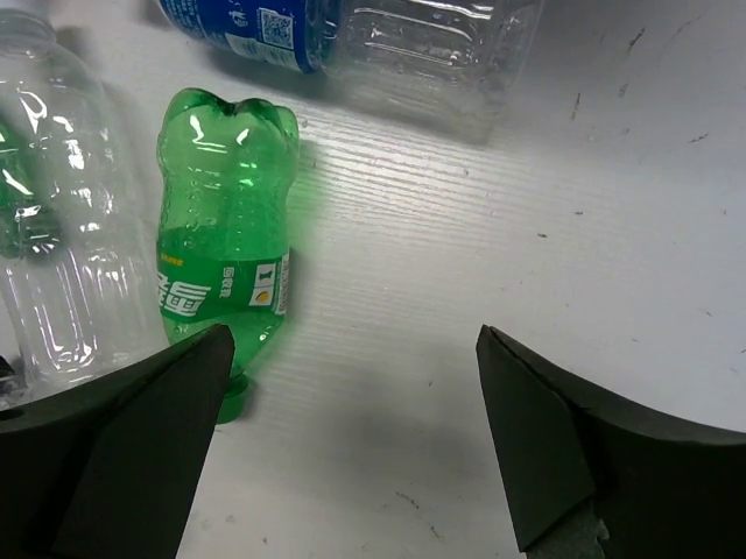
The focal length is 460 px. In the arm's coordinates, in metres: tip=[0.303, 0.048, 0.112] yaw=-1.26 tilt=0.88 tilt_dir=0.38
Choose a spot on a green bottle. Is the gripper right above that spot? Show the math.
Green bottle: pixel (226, 154)
Where the gripper would land: (375, 316)
Offset right in the picture ≈ -0.057 m
Offset up in the picture ≈ 0.070 m
Picture right, in the arm's axes = (cos(yaw), sin(yaw)) = (cos(-1.26), sin(-1.26)) = (0.306, -0.952)
Picture up, in the arm's axes = (-sin(yaw), cos(yaw)) = (0.952, 0.306)
Move = offset right * picture right + offset up * picture up = -0.057 * (0.306, -0.952) + 0.070 * (0.952, 0.306) = (0.049, 0.076) m
Goal = tip + move = (0.303, 0.048) + (0.049, 0.076) = (0.352, 0.124) m
Length of the move = sqrt(0.049^2 + 0.076^2) = 0.090 m
Lined up (within 0.02 m)? 0.090 >= 0.02, so no
